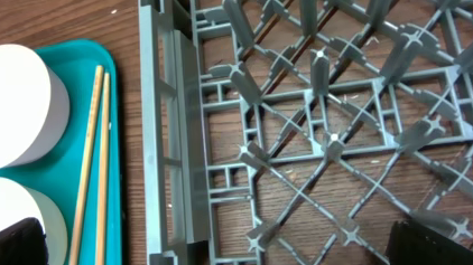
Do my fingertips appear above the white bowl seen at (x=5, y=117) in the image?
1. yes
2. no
2
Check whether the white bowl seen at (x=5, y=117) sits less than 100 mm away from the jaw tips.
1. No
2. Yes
1
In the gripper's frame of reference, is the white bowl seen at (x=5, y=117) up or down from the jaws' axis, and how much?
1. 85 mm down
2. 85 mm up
1
